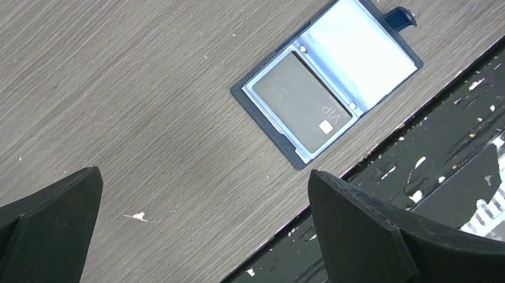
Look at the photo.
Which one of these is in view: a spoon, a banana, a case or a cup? Case
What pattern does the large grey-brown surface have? Streaky wood grain
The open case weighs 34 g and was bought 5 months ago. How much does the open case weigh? 34 g
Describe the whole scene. An open, dark-edged case with a grey panel on one side and a pale, shiny panel on the other lies on a grey-brown surface. Two black gripper fingers reach in from the bottom corners. On the right is a black strip with chipped, pale spots, and part of a white object shows at the right edge.
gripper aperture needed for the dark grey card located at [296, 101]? Approx. 5.1 centimeters.
